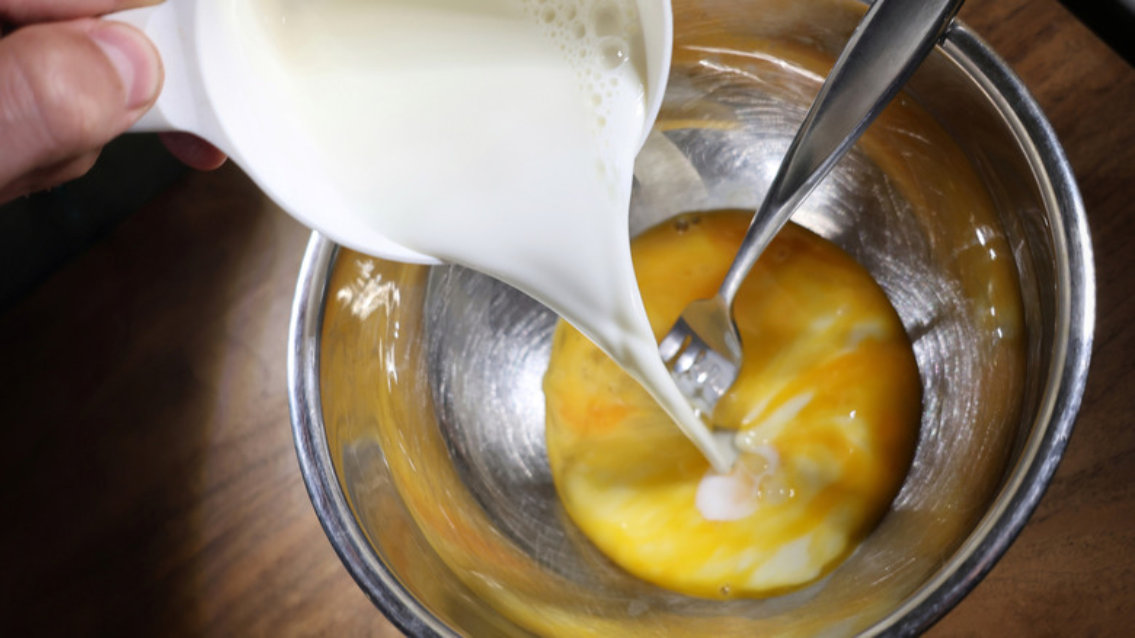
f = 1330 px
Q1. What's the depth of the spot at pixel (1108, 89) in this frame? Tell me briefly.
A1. 37.5 centimeters or so.

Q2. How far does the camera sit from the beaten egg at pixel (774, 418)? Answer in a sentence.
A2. It's roughly 38.6 centimeters from the lens.

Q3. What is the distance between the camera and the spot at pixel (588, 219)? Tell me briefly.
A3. 32.1 centimeters.

